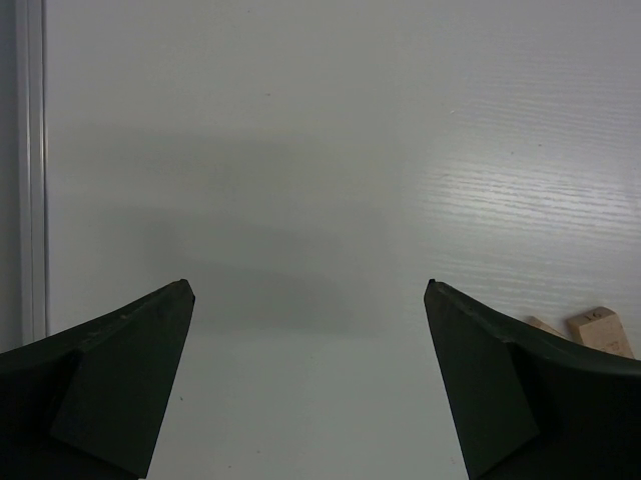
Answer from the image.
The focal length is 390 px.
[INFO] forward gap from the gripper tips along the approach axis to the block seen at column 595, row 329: 2.8 centimeters
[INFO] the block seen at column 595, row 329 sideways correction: Right 17.3 centimeters
